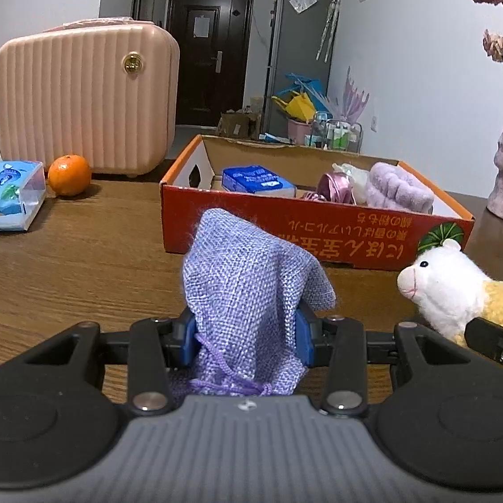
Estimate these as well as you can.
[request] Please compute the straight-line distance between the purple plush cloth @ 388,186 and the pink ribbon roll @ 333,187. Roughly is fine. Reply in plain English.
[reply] distance from the purple plush cloth @ 388,186 to the pink ribbon roll @ 333,187 is roughly 7 cm
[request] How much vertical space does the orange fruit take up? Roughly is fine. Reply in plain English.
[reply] The orange fruit rises 5 cm from the table.
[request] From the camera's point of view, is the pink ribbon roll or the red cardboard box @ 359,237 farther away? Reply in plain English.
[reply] Given the red cardboard box @ 359,237 and the pink ribbon roll, the farther one from the lens is the pink ribbon roll.
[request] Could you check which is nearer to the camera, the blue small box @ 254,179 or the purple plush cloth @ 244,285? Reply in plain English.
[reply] Comparing the blue small box @ 254,179 and the purple plush cloth @ 244,285, the smaller distance from the camera belongs to the purple plush cloth.
